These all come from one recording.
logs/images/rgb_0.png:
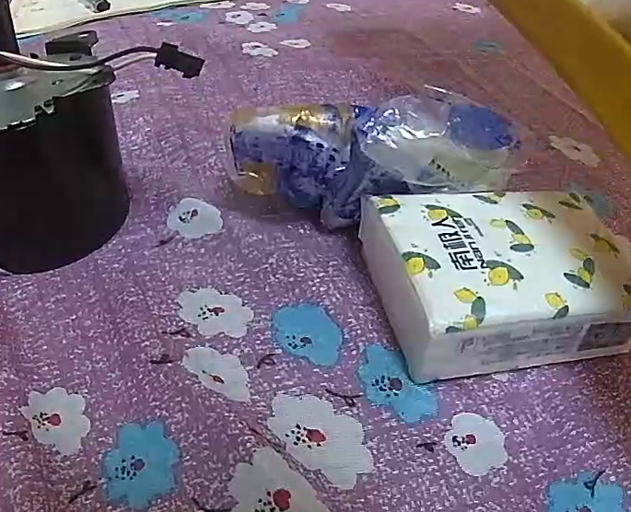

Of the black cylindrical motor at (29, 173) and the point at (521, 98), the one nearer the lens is the black cylindrical motor at (29, 173).
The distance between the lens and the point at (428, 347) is 0.129m.
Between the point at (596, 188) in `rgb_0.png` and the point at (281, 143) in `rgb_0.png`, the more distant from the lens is the point at (596, 188) in `rgb_0.png`.
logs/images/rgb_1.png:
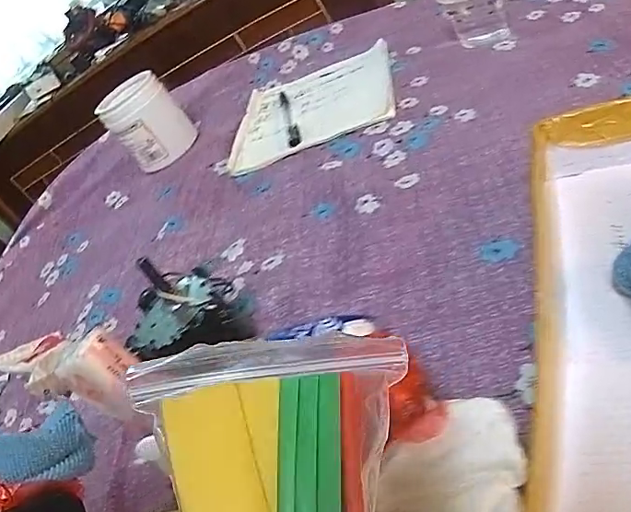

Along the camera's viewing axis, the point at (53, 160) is 1.444m out.
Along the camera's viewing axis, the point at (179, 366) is 0.130m out.
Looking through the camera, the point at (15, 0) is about 1.419m away.
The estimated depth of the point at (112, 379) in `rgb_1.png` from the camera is 0.288m.
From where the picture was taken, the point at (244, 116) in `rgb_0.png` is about 0.159m away.
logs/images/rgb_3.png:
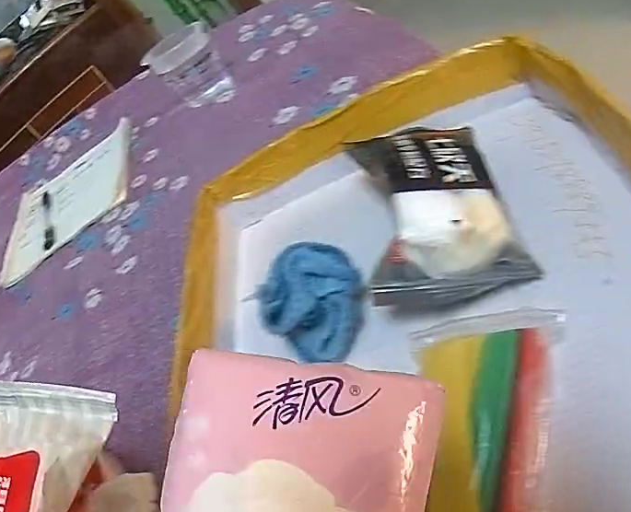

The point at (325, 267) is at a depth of 0.260m.
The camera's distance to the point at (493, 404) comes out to 0.189m.
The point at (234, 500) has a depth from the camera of 0.096m.
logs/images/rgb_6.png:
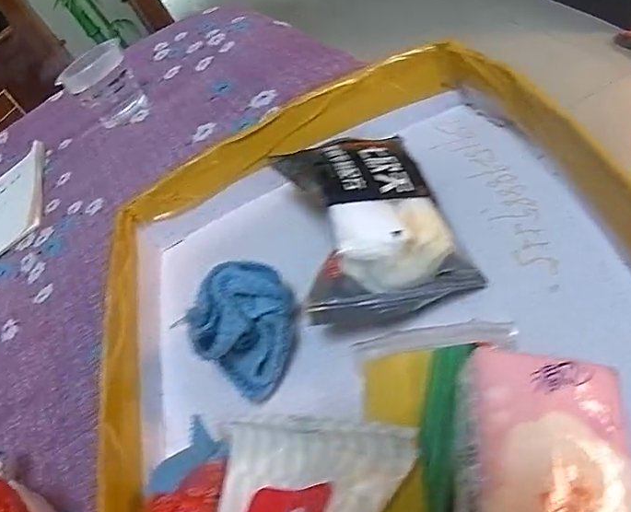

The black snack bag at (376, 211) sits 0.230m from the camera.
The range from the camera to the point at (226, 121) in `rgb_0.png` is 0.235m.
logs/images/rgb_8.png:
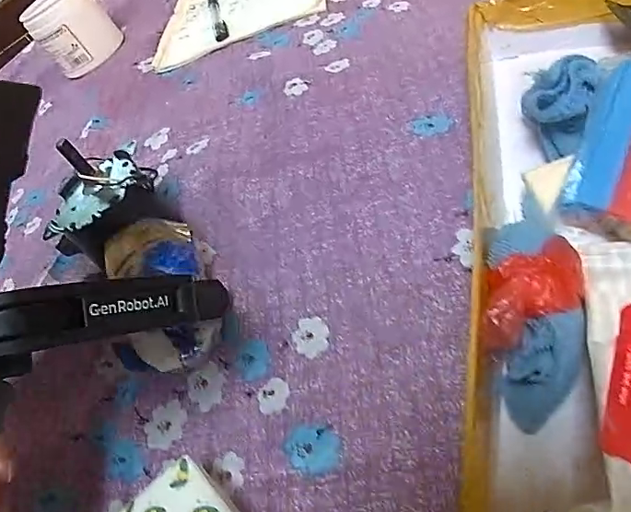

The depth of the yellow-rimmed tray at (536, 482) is 0.171m.
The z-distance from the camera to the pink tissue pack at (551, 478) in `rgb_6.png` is 0.138m.
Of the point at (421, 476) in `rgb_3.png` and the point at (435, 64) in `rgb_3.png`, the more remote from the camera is the point at (435, 64) in `rgb_3.png`.
